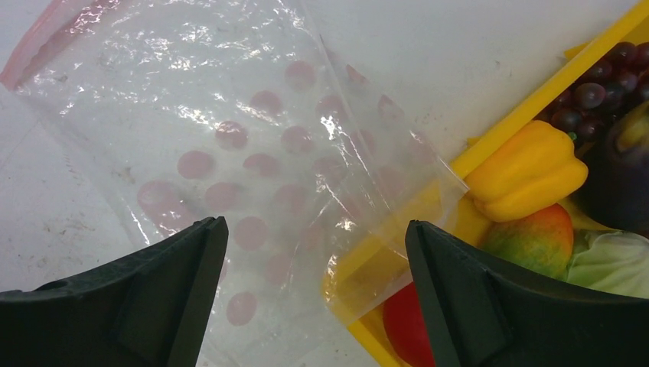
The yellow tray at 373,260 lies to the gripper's right.
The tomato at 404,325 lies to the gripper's right.
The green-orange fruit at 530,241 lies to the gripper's right.
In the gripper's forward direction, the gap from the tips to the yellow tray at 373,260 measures thirty-two millimetres.
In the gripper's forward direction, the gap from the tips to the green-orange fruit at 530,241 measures fifty-four millimetres.
